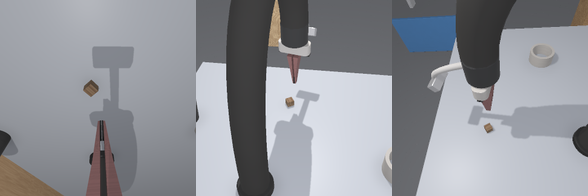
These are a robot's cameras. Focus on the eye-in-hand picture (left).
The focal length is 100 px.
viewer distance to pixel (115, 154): 380 mm
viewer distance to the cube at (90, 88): 196 mm
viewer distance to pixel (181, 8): 141 mm
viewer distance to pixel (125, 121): 279 mm
